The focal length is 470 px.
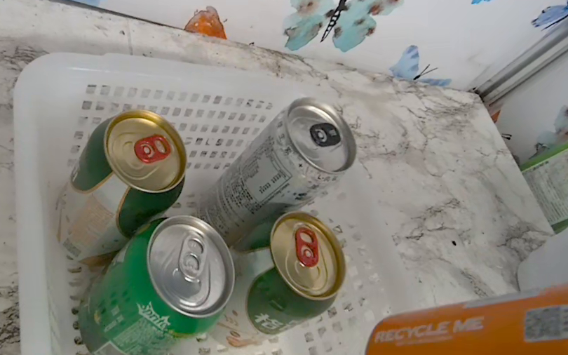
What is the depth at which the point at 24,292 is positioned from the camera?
21.0 cm

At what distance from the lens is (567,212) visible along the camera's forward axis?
2.569 feet

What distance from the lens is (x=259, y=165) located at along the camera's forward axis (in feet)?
1.069

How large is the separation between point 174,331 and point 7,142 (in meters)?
0.211

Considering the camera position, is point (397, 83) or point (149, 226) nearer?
point (149, 226)

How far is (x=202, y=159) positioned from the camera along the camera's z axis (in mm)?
411

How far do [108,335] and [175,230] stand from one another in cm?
7.6

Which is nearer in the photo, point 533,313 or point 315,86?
point 533,313

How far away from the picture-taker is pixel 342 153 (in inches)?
12.72

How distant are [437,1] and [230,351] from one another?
0.485 metres

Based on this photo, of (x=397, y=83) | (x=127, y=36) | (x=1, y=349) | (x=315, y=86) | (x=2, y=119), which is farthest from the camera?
(x=397, y=83)

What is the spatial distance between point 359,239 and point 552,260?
29.2cm

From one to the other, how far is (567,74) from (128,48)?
2.108ft

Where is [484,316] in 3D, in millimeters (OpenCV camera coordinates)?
(71, 48, 207)

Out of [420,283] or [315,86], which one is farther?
[315,86]

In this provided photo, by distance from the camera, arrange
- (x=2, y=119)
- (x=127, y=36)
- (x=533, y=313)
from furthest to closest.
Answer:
(x=127, y=36) > (x=2, y=119) > (x=533, y=313)

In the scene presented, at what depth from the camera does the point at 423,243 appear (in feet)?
1.882

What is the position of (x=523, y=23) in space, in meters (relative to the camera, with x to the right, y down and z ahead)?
(0.314, -0.202, 0.739)

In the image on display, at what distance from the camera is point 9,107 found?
0.351 metres

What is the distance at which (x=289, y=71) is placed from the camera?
1.941 feet

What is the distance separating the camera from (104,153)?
252mm

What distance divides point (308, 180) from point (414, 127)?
401 millimetres

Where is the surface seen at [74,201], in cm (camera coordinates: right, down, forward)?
(-13.1, 1.5, 27.7)
